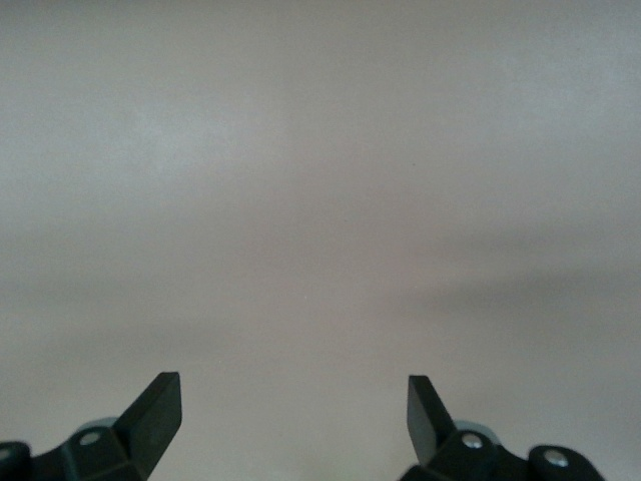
Operator: depth from camera for pixel column 123, row 159
A) 0.541 meters
B) 0.274 meters
Robot: A)
Operator: Find the distance between pixel column 539, row 386 and the camera.
A) 0.566 meters
B) 0.303 meters
Robot: A)
Operator: what is distance of pixel column 177, row 358 to the camera
A) 0.592 meters
B) 0.383 meters
Robot: A)
Operator: how much deeper in the frame is pixel column 245, row 181 than pixel column 102, row 460
A) 0.441 meters
B) 0.309 meters
Robot: A)
Operator: I'd like the distance from the camera to pixel column 344, row 243.
A) 0.327 meters
B) 0.196 meters
C) 0.546 meters
D) 0.913 meters
Robot: C)
Operator: Camera-to-pixel column 419, row 297 range?
A) 0.157 meters
B) 0.083 meters
C) 0.554 meters
D) 0.295 meters
Robot: C)
Operator: I want to know how far pixel column 102, row 460 is from pixel column 123, row 159.
A) 1.002 meters
B) 0.525 meters
Robot: B)
